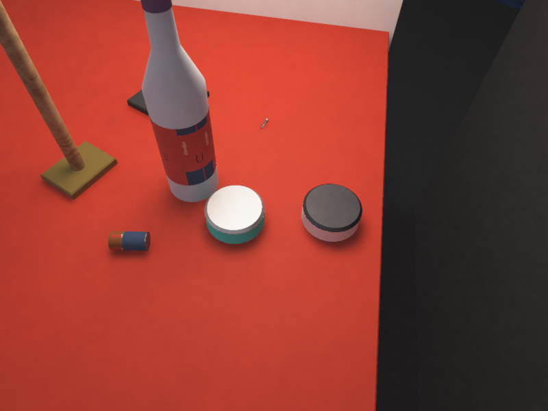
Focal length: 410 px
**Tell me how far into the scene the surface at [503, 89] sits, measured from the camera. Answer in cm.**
86.0 cm.

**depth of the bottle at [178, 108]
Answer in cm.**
47.7 cm.

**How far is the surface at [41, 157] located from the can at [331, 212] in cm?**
47.7 cm.

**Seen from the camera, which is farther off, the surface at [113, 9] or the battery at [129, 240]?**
The surface at [113, 9].

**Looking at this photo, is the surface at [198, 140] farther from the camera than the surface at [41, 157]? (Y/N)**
N.

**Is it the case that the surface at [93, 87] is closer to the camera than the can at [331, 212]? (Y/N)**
N.

